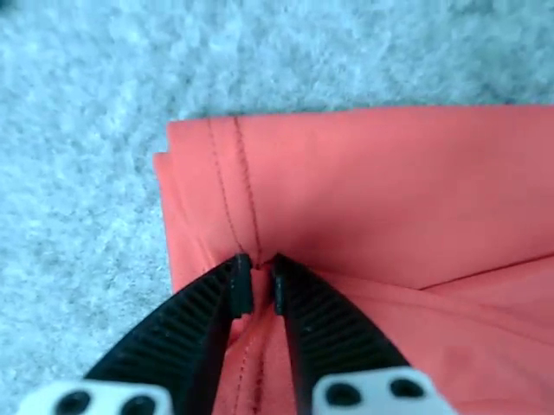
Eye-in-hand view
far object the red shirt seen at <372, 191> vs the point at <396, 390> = red shirt seen at <372, 191>
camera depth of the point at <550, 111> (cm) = 10
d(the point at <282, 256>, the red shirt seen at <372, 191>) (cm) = 3
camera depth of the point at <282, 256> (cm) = 12
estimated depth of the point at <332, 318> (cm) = 10
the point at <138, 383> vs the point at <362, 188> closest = point at <138, 383>
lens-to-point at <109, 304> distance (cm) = 13
